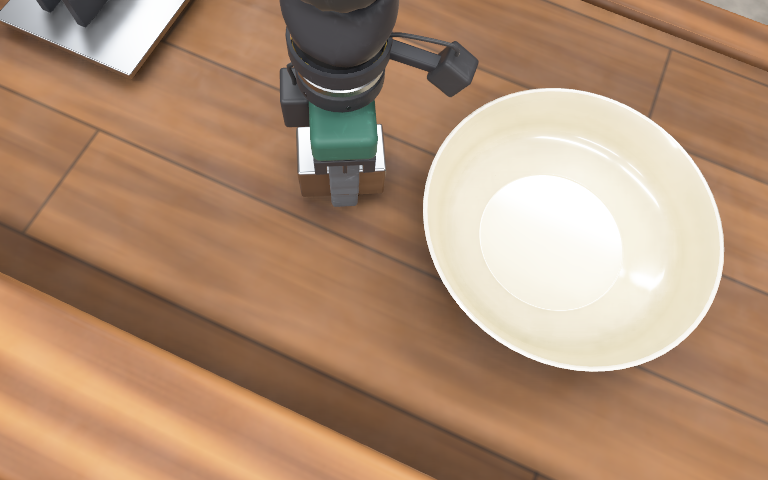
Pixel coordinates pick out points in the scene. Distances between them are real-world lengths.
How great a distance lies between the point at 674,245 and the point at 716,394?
0.449 feet

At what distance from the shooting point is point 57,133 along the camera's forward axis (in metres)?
0.55

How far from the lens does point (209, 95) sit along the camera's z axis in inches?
22.60

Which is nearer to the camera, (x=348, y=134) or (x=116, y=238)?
(x=348, y=134)

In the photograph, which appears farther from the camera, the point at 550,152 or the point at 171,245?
the point at 550,152

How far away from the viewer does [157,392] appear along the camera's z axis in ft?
1.18

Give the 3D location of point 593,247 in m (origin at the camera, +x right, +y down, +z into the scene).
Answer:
(0.200, 0.007, 0.533)

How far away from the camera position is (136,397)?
0.36m

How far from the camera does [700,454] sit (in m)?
0.48

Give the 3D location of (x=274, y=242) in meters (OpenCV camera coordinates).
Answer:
(-0.102, 0.002, 0.524)

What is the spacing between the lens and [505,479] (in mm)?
465

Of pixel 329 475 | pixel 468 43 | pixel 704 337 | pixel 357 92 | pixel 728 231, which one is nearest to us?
pixel 329 475

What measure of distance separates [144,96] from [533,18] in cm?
43.0

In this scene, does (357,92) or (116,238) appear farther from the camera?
(116,238)

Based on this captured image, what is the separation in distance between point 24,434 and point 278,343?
0.20 metres

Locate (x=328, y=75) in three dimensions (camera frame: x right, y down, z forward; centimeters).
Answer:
(-3.5, -10.4, 35.2)

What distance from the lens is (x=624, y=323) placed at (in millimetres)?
496

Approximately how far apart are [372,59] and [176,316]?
0.29 metres

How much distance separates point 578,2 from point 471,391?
18.07 inches

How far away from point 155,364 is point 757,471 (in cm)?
49.6

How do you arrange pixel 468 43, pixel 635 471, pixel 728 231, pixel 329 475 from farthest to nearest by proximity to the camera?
1. pixel 468 43
2. pixel 728 231
3. pixel 635 471
4. pixel 329 475

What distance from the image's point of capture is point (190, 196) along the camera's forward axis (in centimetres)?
53.5

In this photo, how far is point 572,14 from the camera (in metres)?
0.64
